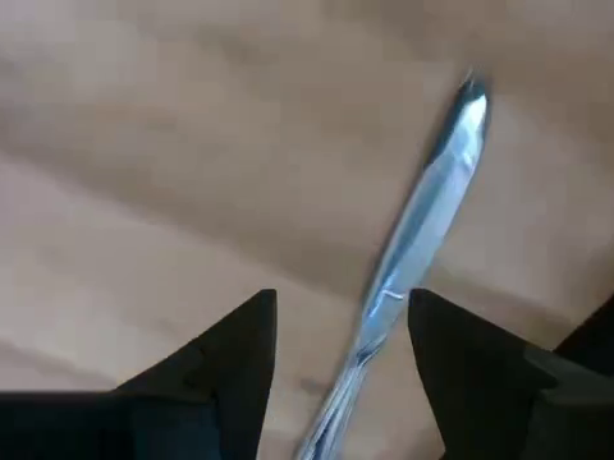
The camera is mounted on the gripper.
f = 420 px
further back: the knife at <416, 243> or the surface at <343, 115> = The knife at <416, 243>
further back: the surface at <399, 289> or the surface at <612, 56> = The surface at <399, 289>
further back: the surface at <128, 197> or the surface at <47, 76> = The surface at <128, 197>
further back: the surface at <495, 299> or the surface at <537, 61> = The surface at <495, 299>
